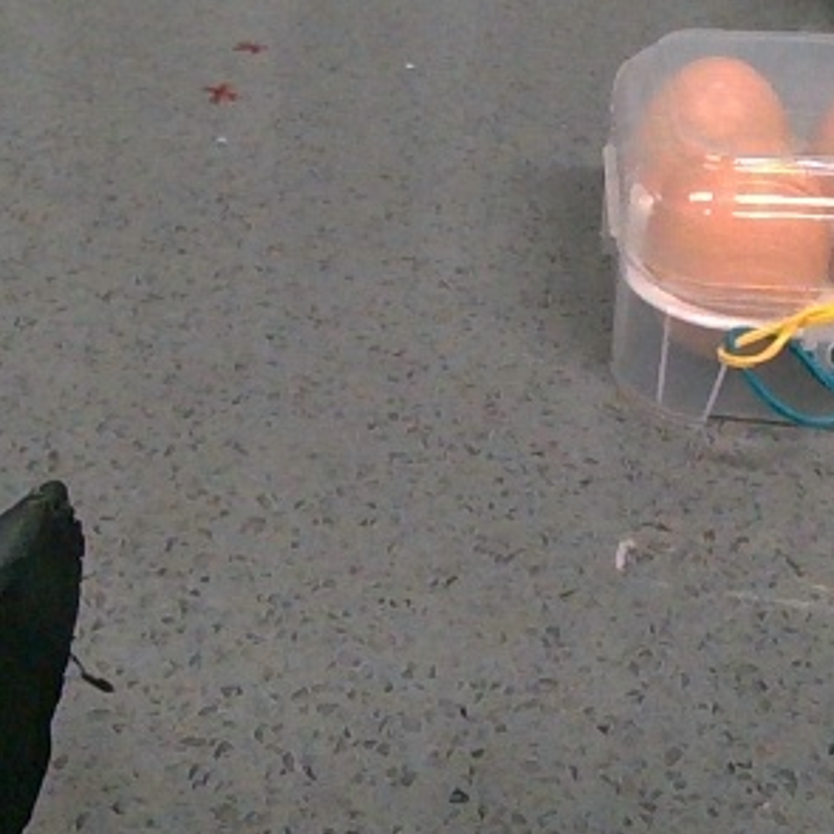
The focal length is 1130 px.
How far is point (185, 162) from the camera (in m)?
0.371
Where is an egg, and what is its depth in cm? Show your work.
Position in the image: (739, 230)
Opposite edges: (647, 231), (830, 241)
Apparent size = √((830 − 647)² + (241 − 231)²) = 183 px
Actual size ≈ 4.0 cm
Distance from the camera = focal length × actual size ÷ apparent size = 1130 × 4.0 ÷ 183 = 24.7 cm
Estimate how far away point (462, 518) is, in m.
0.238
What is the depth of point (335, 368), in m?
0.280
